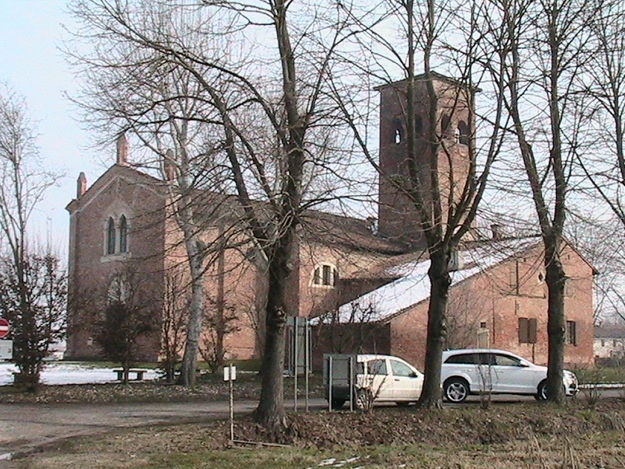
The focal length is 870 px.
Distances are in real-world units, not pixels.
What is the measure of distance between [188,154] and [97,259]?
29.5 metres

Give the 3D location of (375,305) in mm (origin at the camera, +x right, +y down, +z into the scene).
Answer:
(2895, 3258, 40000)

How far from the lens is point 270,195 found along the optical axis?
17.1 meters

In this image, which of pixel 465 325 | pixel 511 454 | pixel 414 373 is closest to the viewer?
pixel 511 454

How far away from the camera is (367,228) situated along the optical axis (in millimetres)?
18906

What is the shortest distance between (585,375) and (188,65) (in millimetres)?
17318

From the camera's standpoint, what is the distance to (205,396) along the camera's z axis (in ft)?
90.3

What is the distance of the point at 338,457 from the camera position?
15016mm

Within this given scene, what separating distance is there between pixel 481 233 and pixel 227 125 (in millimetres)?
6437

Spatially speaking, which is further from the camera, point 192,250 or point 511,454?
point 192,250

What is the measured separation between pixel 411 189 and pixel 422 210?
1.82 feet

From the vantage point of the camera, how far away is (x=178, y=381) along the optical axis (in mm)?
31891

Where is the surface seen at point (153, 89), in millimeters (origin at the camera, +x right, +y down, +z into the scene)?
(-3367, -3070, 18484)

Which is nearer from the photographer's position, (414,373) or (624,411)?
(624,411)

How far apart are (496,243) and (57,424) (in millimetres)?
10635

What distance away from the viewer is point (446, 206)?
21469 millimetres

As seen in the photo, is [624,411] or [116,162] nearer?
[624,411]

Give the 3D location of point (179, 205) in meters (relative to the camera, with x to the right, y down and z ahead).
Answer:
(-2.86, -0.63, 18.83)

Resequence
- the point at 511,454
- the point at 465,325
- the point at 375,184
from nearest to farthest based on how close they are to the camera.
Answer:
the point at 511,454
the point at 375,184
the point at 465,325

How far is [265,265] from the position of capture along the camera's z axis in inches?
742

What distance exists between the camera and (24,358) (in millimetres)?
27484

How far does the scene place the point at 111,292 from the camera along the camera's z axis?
3356cm

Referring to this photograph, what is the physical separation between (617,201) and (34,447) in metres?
15.9
